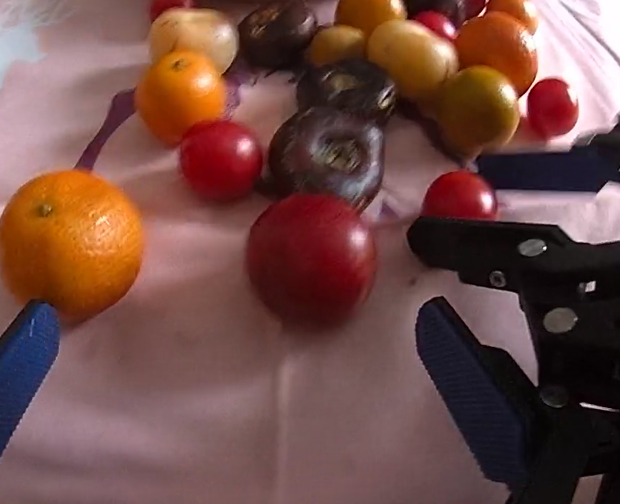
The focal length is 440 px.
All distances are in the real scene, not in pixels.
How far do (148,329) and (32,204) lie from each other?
5.1 cm

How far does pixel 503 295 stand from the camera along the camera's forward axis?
145mm

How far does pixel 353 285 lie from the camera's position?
0.116m

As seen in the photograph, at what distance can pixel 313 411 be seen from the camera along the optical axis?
121mm

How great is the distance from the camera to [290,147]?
5.66 inches

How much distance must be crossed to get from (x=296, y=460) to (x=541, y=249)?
84mm

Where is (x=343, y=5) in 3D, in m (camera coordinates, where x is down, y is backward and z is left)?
(-0.122, -0.196, -0.021)

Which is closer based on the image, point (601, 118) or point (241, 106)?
point (241, 106)

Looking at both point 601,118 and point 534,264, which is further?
point 601,118

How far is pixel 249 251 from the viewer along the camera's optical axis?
11.8cm

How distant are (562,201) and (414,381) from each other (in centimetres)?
10.5

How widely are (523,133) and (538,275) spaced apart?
12.4 cm

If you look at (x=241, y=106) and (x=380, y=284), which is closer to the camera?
(x=380, y=284)

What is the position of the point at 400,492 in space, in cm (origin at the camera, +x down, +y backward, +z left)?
(6.7, -10.8, -2.7)

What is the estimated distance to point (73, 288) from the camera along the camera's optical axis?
104 mm

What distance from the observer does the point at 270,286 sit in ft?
0.375

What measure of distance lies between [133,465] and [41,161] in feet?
0.418

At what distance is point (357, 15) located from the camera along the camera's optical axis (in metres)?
0.193

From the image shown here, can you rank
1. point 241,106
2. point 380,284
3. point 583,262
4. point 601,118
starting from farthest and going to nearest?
point 601,118 → point 241,106 → point 380,284 → point 583,262

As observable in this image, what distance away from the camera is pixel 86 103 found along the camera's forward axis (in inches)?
6.99

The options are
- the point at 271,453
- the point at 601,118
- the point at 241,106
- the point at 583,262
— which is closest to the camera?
the point at 583,262

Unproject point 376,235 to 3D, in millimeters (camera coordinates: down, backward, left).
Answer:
(-6, -155, -24)
